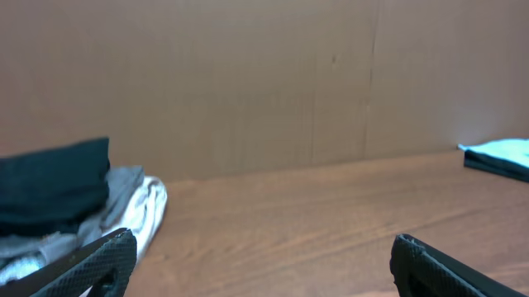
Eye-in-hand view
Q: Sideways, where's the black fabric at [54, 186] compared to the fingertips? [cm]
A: Something like 26.1 cm to the left.
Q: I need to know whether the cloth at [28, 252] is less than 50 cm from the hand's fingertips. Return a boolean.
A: true
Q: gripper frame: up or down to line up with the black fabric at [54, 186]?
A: The gripper should go down.
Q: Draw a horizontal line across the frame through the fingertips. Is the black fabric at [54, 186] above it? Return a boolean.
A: True.
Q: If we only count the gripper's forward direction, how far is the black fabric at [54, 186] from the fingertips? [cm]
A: The black fabric at [54, 186]: 20.3 cm.
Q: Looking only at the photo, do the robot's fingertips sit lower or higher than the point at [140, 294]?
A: The robot's fingertips are higher in the photo.
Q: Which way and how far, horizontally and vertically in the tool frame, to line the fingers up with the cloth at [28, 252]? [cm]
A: It's 25.6 cm to the left and 15.6 cm down in the gripper's frame.
